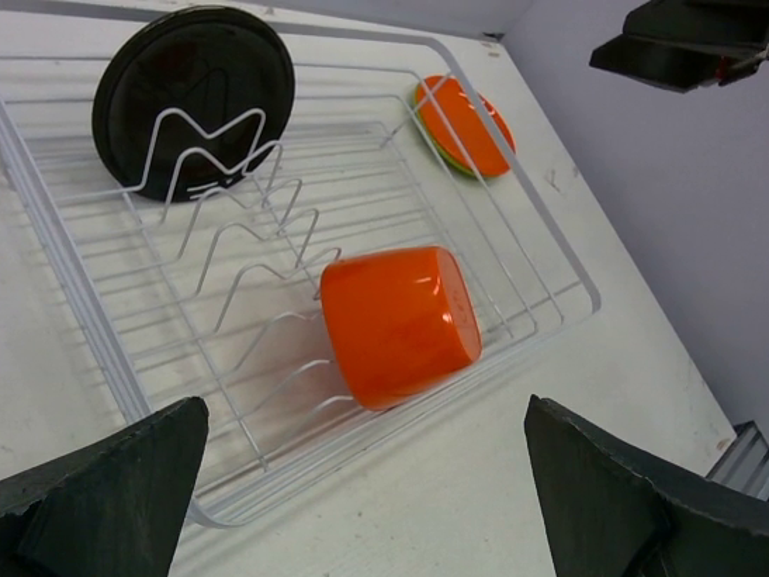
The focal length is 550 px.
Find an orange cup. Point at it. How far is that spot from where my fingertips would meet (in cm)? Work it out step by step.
Where the fingertips would meet: at (359, 433), depth ~ 14.8 cm
Orange cup: at (401, 322), depth ~ 34.3 cm
Ahead = object depth - fingertip depth = 34.3 - 14.8 = 19.5 cm
Right of the fingertips ~ 1.5 cm
Down from the fingertips ~ -3.6 cm
Distance = sqrt(ahead**2 + right**2 + down**2) = sqrt(19.5**2 + 1.5**2 + (-3.6)**2) = 19.9 cm
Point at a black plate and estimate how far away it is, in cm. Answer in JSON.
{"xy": [210, 62], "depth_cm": 35.5}
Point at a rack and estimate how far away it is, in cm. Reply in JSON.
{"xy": [191, 296], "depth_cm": 40.2}
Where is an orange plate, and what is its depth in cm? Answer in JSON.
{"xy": [491, 165], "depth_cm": 69.1}
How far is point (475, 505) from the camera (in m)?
0.472
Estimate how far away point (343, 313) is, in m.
0.351
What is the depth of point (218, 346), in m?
0.400
